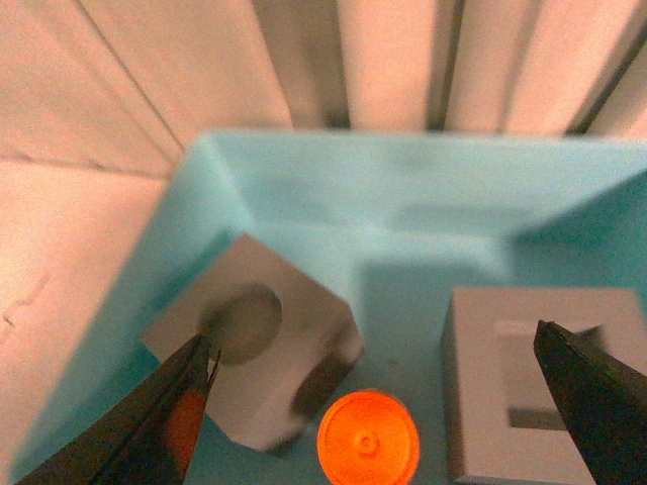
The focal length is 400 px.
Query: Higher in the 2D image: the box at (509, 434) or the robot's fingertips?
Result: The robot's fingertips.
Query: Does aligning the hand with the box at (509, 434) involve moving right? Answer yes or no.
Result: Yes.
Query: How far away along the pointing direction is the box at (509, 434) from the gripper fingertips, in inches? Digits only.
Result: 1.3
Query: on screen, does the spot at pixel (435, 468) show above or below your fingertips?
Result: Below.
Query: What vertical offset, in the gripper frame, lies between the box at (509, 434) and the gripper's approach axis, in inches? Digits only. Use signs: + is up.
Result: -3.5
